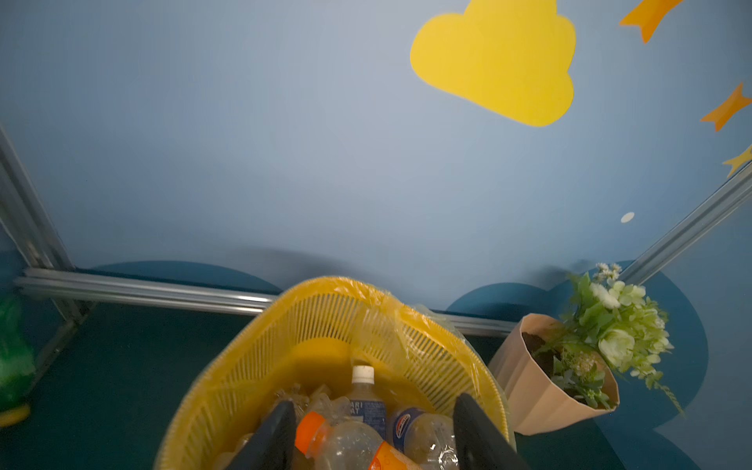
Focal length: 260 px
### what's the forward distance to the white bottle at (366, 405) from the fingertips along the gripper's pointing direction
Report lengths in m. Answer in a sentence.
Ignoring sideways offset, the white bottle at (366, 405) is ahead of the fingertips along the gripper's axis by 0.15 m.

